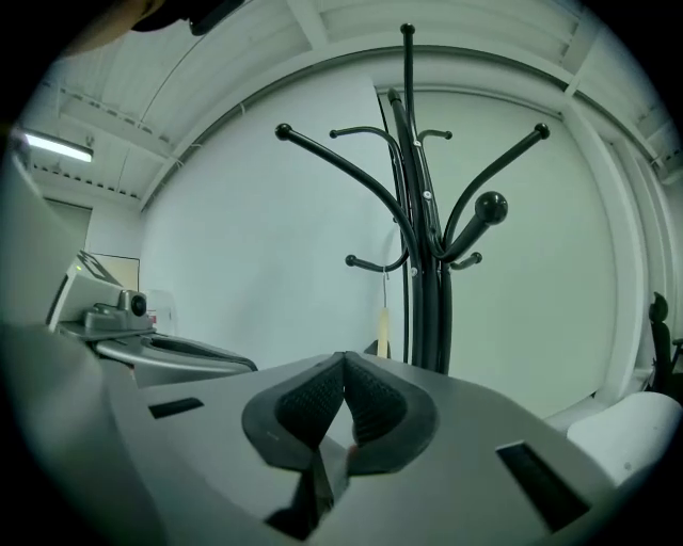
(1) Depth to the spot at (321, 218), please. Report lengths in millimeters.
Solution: 545 millimeters.
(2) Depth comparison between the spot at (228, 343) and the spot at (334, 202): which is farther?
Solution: The spot at (228, 343).
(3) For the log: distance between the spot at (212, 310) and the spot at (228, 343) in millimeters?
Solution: 204 millimeters.
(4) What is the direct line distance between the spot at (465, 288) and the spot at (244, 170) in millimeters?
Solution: 1210 millimeters.
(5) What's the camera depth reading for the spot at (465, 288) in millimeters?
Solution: 530 millimeters.
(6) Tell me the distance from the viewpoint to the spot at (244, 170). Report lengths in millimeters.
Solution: 724 millimeters.
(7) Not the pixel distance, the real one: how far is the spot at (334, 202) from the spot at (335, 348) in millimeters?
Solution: 496 millimeters.
